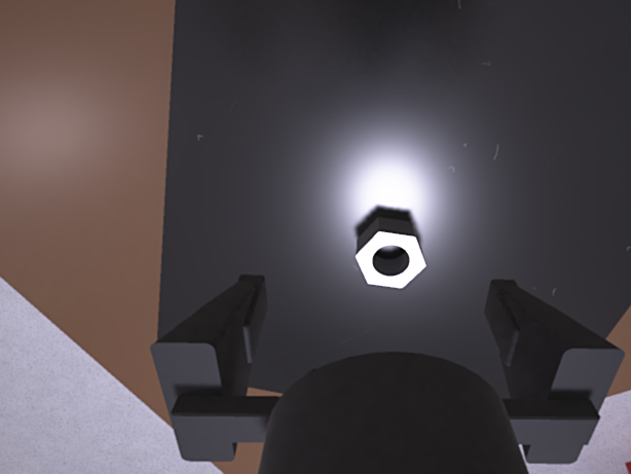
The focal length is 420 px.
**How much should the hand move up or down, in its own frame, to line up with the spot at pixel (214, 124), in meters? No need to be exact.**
0.03 m up

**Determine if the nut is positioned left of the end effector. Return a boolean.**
false

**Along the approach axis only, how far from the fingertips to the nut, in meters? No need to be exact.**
about 0.11 m

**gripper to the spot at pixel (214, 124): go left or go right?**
left

